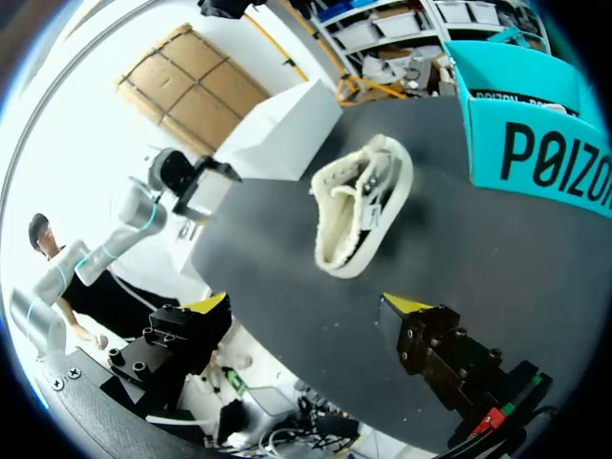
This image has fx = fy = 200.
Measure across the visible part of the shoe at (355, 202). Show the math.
Real span ≈ 13.8 cm
Opposite edges: (313, 178), (391, 223)
Apparent span = √((391 − 313)² + (223 − 178)²) = 90 px
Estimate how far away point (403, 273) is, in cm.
25.3
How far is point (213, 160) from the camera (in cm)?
35.9
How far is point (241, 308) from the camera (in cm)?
40.4
